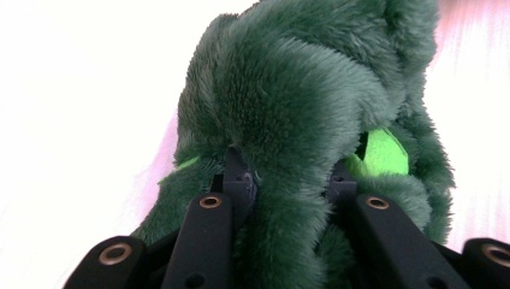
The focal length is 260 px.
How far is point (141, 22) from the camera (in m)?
0.20
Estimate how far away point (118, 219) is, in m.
0.16
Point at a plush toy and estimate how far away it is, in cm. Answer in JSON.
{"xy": [302, 94], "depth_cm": 7.5}
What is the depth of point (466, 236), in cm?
15.9
